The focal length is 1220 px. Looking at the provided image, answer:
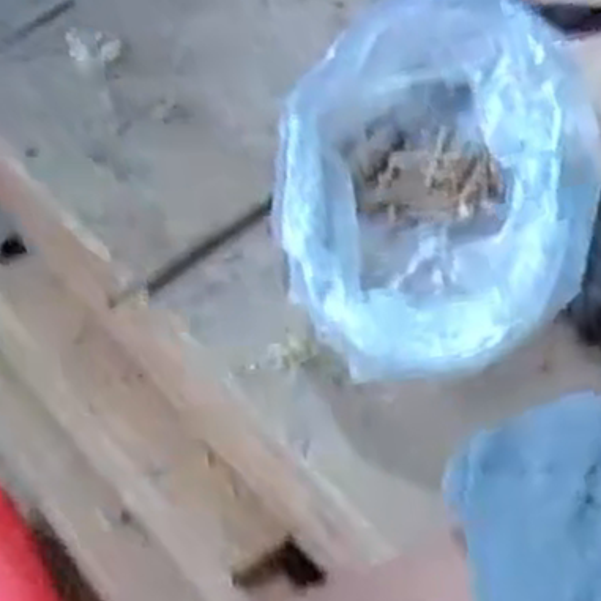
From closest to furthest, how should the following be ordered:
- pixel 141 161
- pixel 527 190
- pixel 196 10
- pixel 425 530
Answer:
1. pixel 425 530
2. pixel 527 190
3. pixel 141 161
4. pixel 196 10

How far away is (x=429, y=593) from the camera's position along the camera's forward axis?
0.34 meters

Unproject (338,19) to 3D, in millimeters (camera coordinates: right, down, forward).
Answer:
(19, -149, 642)

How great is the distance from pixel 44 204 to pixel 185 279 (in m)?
0.09

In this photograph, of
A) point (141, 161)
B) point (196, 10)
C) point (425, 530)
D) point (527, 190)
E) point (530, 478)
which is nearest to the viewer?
point (530, 478)

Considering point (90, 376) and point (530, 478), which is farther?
point (90, 376)

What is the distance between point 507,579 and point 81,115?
348 mm

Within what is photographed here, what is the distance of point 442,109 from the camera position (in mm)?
550

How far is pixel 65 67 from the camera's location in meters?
0.60

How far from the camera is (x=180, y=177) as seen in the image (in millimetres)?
555

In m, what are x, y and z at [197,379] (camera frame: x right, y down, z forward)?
(-0.041, 0.031, 0.510)

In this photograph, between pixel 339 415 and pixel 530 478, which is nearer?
pixel 530 478

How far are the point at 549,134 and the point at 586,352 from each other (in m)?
0.09

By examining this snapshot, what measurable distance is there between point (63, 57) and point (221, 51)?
7.8cm

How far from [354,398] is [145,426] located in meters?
0.11

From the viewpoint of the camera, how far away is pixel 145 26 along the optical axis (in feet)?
2.07

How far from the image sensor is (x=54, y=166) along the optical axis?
55.4 cm

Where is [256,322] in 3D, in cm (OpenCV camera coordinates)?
(-1.7, 0.9, 49.6)

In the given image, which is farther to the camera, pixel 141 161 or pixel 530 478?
pixel 141 161

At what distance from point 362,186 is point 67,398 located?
6.77 inches

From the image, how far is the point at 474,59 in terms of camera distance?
0.54 m

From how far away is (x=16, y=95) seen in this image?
23.33 inches

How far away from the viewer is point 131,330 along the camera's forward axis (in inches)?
20.98
